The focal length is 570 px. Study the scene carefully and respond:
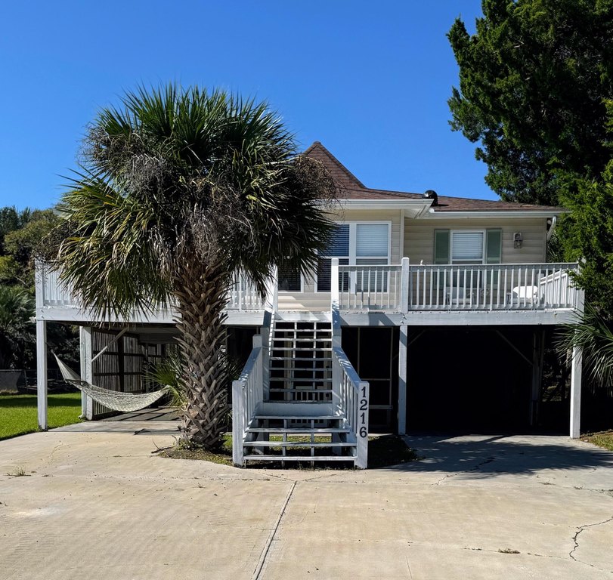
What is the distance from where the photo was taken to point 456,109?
22922 mm

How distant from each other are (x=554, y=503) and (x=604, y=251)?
20.2 ft

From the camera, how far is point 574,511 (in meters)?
6.21

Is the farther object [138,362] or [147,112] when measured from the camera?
[138,362]

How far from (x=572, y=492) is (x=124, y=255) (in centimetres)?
657

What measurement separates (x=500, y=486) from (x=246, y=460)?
11.9ft

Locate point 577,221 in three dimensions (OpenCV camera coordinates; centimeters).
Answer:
(556, -141, 1173)

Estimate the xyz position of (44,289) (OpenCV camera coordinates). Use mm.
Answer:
(-5549, -8, 12109)

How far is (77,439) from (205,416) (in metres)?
3.74

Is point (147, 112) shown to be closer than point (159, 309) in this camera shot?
Yes

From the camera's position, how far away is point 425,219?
1430cm

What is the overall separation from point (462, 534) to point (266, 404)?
16.3 ft

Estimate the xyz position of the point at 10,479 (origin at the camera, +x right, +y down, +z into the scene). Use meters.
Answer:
(-3.94, 2.53, 7.59)

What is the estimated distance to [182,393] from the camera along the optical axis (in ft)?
30.8

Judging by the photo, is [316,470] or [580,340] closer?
[316,470]

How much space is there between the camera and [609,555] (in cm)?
487

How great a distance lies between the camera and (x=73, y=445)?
1052cm

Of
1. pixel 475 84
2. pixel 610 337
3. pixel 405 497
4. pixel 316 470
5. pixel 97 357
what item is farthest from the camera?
pixel 475 84

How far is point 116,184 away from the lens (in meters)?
8.40

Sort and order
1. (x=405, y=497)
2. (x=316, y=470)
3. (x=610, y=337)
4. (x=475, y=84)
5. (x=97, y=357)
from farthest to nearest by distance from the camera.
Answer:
(x=475, y=84) → (x=97, y=357) → (x=610, y=337) → (x=316, y=470) → (x=405, y=497)

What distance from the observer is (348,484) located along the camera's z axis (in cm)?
741

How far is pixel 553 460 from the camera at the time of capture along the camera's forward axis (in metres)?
9.23

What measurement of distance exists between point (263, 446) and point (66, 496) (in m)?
3.06
